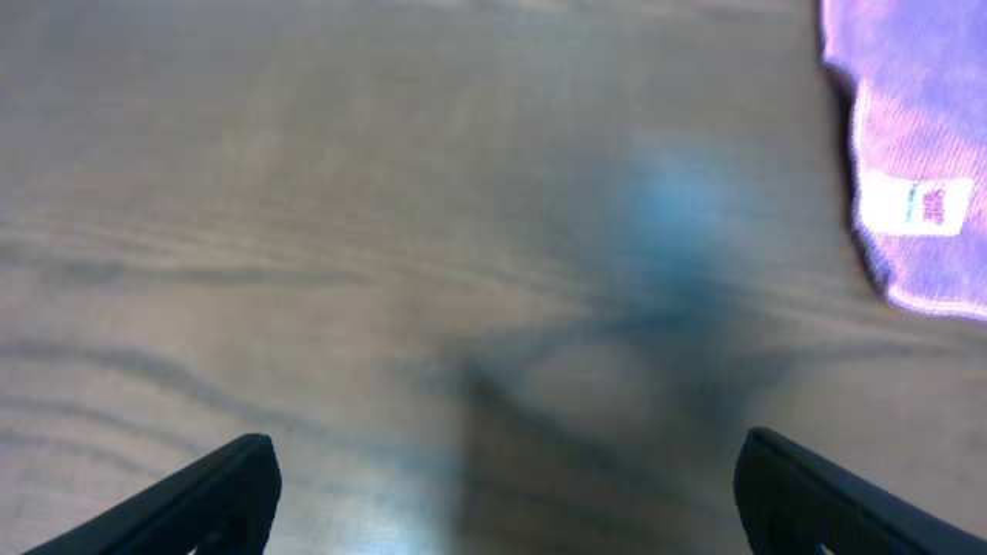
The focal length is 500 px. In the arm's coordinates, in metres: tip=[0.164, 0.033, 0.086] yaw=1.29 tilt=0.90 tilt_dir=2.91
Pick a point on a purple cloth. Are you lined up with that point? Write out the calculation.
Purple cloth: at (906, 45)
Where the gripper would land if lowered vertically: (510, 483)
Error right in the picture ≈ 0.201 m
Error up in the picture ≈ 0.206 m
Picture right, in the arm's axes = (cos(yaw), sin(yaw)) = (cos(1.29), sin(1.29)) = (0.277, 0.961)
Picture up, in the arm's axes = (-sin(yaw), cos(yaw)) = (-0.961, 0.277)
Move = error right × picture right + error up × picture up = 0.201 × (0.277, 0.961) + 0.206 × (-0.961, 0.277) = (-0.142, 0.250) m
Goal = tip + move = (0.164, 0.033) + (-0.142, 0.250) = (0.022, 0.283) m
Length of the move = √((-0.142)² + 0.250²) = 0.288 m
Lined up (within 0.02 m)? 0.288 ≥ 0.02, so no
